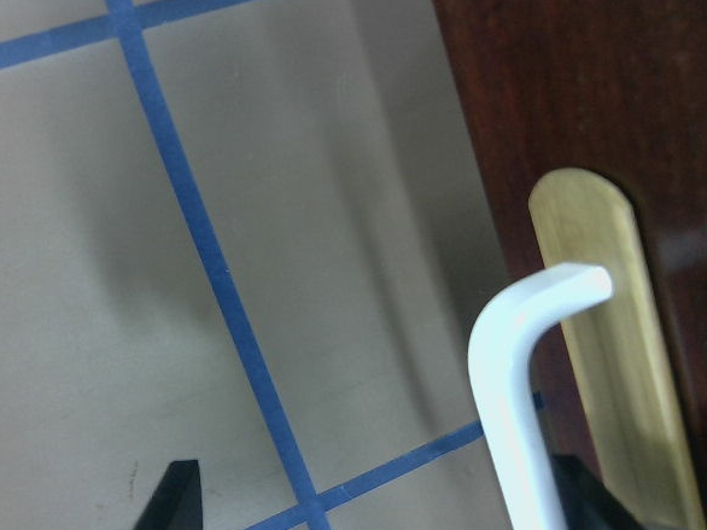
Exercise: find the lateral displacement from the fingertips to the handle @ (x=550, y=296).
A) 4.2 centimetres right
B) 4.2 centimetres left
A
